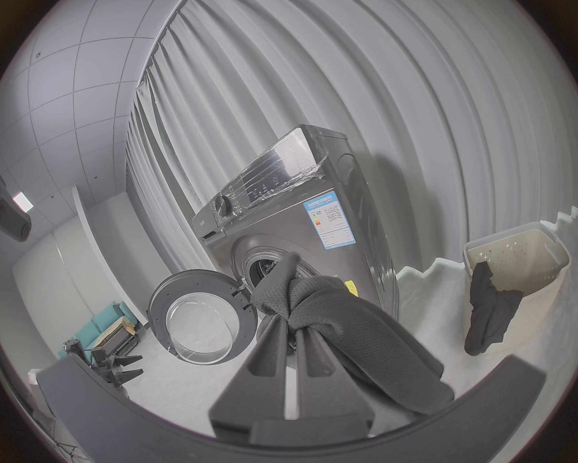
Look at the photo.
1. is pixel (217, 227) closer than 30 centimetres to the camera
Write 1 for yes and 0 for no.
0
2. is pixel (204, 309) closer than 25 centimetres to the camera
Write 1 for yes and 0 for no.
0
3. is pixel (206, 210) closer than 70 centimetres to the camera
Write 1 for yes and 0 for no.
1
4. is pixel (268, 186) closer than 70 centimetres to the camera
Write 1 for yes and 0 for no.
1
5. is pixel (182, 199) closer than 100 centimetres to the camera
Write 1 for yes and 0 for no.
0
6. is pixel (339, 251) closer than 47 centimetres to the camera
Write 1 for yes and 0 for no.
1
